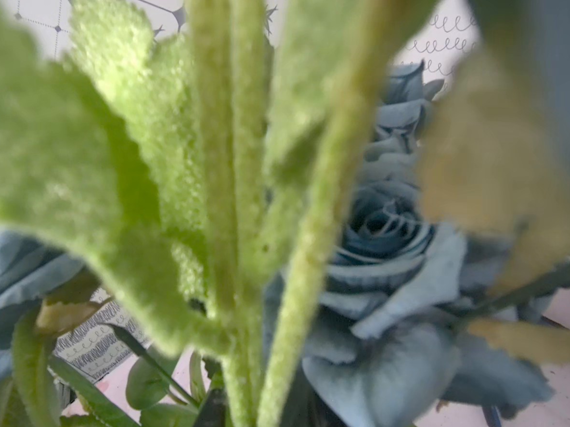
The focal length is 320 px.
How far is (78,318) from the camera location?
87mm

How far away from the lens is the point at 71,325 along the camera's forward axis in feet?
0.281

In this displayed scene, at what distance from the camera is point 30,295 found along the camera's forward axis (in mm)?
79

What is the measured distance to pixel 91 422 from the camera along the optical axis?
0.125 m

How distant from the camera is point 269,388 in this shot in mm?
64

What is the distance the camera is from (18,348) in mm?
80

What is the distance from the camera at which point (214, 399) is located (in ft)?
0.276

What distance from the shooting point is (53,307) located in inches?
3.15
